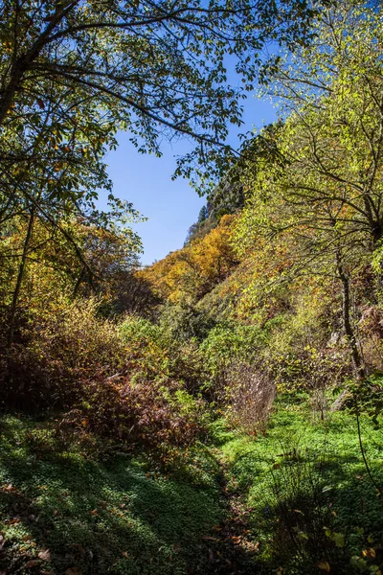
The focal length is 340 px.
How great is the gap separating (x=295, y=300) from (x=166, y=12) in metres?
11.9

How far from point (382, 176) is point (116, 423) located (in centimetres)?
804

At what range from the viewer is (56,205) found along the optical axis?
436 cm

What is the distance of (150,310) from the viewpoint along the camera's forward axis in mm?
28047

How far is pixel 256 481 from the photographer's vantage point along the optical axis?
5.25 metres

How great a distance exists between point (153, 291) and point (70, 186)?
89.3ft

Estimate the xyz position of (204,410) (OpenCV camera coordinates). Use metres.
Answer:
(0.35, 3.37, 9.23)

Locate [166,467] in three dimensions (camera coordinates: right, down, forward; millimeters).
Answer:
(-417, 2947, 5527)

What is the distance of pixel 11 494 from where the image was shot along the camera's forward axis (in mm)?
3678

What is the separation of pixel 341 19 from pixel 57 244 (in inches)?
335

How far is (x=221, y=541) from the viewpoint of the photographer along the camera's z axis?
13.5 ft

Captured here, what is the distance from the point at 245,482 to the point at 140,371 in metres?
4.46

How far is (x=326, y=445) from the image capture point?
5633 mm

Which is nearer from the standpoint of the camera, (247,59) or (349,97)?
(247,59)

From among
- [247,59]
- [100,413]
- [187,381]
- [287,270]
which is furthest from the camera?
[187,381]

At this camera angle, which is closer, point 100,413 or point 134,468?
point 134,468

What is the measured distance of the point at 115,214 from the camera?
19.6ft

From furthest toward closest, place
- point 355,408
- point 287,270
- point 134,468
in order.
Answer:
point 287,270 → point 134,468 → point 355,408

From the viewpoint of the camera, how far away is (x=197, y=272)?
36.2m

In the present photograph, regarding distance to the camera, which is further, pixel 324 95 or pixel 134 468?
pixel 324 95

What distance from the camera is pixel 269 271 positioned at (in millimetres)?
8133

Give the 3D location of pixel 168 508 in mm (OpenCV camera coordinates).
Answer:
(-299, 2937, 4480)

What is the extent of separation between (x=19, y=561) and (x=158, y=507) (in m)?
1.95
